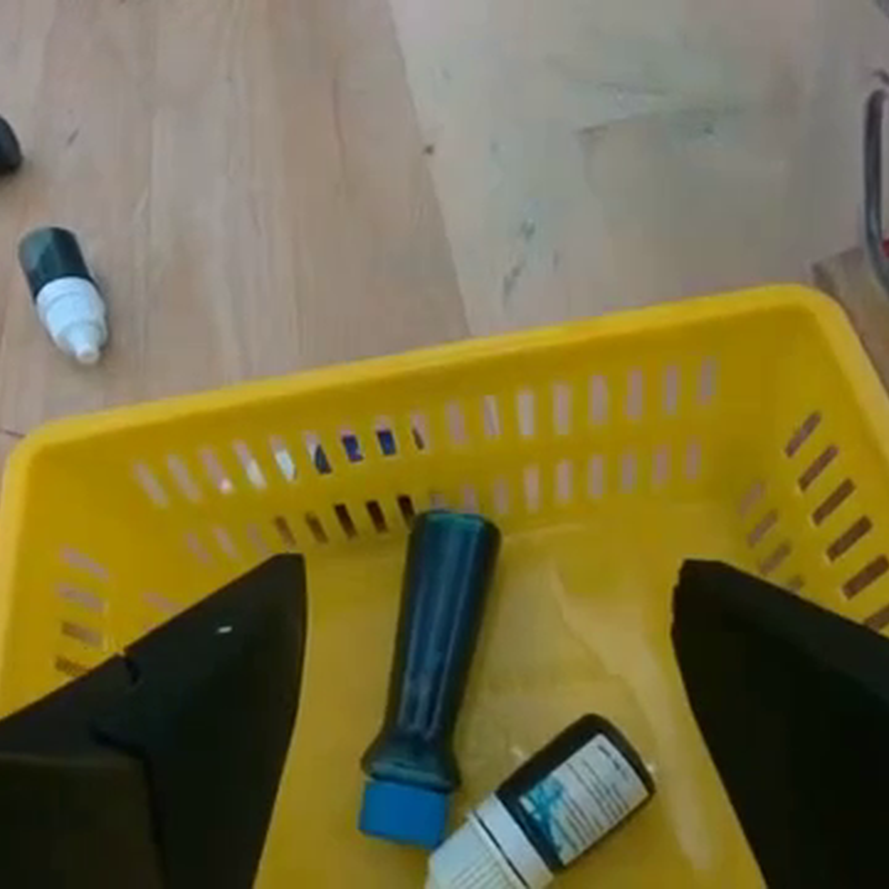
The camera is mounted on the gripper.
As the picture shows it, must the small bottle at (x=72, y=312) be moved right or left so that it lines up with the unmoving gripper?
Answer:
Right
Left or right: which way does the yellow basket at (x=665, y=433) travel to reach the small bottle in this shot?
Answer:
Left
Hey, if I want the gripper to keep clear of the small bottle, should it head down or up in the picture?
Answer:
Down
